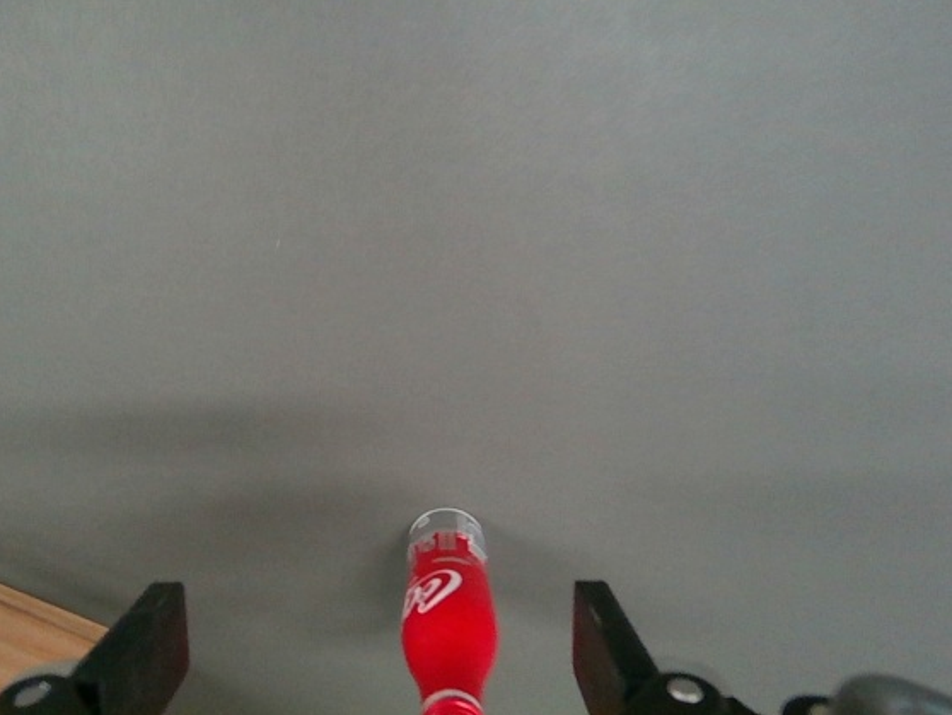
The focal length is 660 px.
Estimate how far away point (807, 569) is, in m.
0.458
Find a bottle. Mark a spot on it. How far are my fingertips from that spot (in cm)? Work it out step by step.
Where the fingertips would meet: at (372, 593), depth ≈ 15.5 cm
Bottle: at (447, 649), depth ≈ 32.0 cm
Ahead = object depth − fingertip depth = 32.0 − 15.5 = 16.5 cm
Right of the fingertips ≈ 2.6 cm
Down from the fingertips ≈ 8.4 cm
Total distance = √(ahead² + right² + down²) = √(16.5² + 2.6² + 8.4²) = 18.7 cm
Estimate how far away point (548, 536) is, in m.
0.454
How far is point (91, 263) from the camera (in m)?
0.416
